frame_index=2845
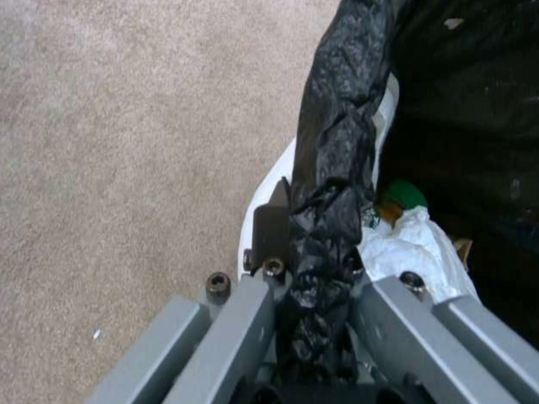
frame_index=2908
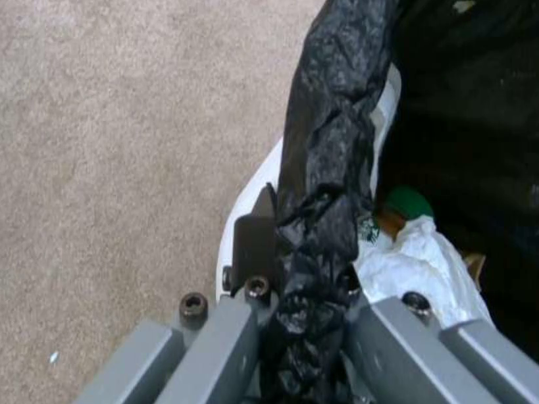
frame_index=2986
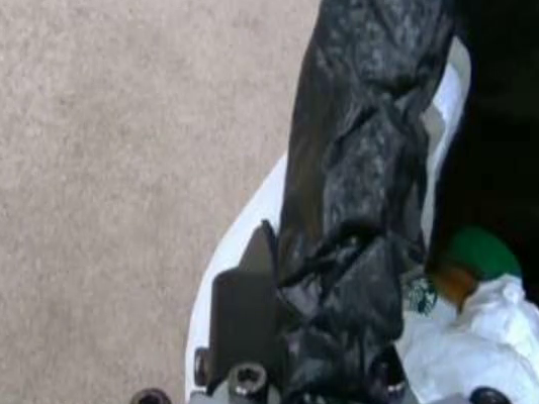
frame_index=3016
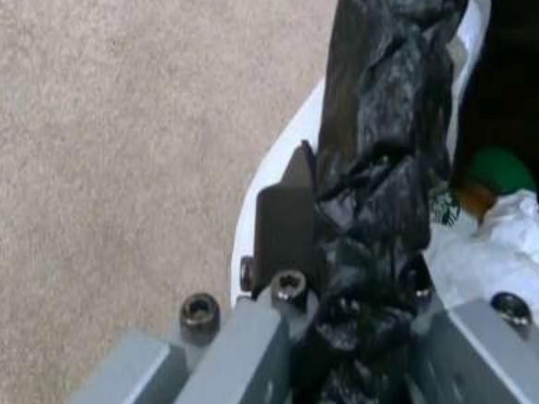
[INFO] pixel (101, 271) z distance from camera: 43.8 centimetres
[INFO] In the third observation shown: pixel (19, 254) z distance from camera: 44.4 centimetres
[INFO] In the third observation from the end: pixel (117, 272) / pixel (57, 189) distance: 9.6 centimetres
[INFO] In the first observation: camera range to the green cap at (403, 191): 23.2 centimetres
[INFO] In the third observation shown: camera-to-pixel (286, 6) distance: 82.6 centimetres
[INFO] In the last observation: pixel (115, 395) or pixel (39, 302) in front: Pixel (115, 395)
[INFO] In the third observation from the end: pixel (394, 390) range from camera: 8.2 centimetres
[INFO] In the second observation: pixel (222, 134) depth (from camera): 43.9 centimetres
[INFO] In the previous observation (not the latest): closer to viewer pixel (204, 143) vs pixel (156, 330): Pixel (156, 330)
